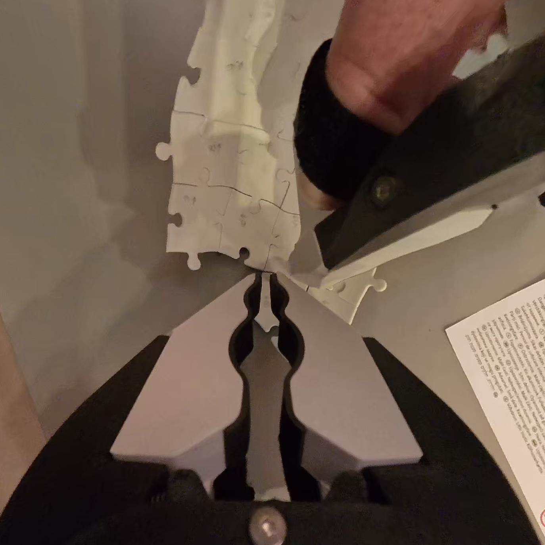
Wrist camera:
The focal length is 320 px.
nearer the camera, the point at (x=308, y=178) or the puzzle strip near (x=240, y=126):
point at (x=308, y=178)
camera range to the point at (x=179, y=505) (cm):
5
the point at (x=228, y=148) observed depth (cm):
14
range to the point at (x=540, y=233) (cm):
17
